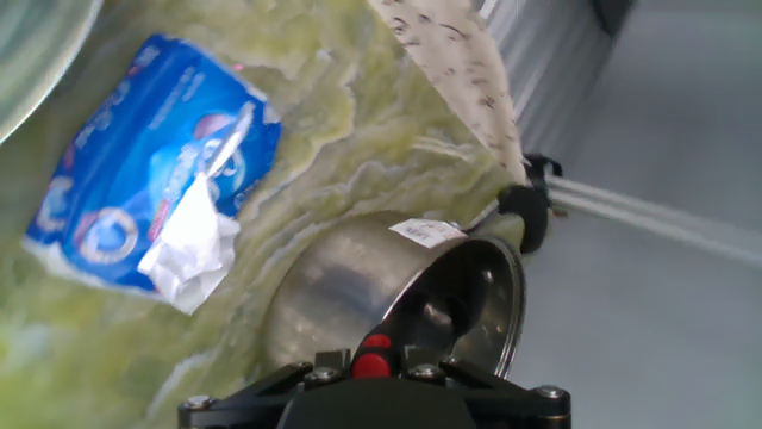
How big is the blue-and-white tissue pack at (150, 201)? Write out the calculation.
Actual size ≈ 14.0 cm
Opposite edges: (111, 287), (216, 61)
Size in the image = √((216 - 111)² + (287 - 61)²) = 249 px
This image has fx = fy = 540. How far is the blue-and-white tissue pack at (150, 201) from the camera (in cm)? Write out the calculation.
Depth = focal length × actual size / size in the image = 540 × 14.0 / 249 = 30.4 cm
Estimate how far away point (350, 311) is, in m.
0.37
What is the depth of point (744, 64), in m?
0.90
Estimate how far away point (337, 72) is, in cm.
43.0
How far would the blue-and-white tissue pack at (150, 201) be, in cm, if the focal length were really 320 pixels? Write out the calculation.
Depth = focal length × actual size / size in the image = 320 × 14.0 / 249 = 18.0 cm
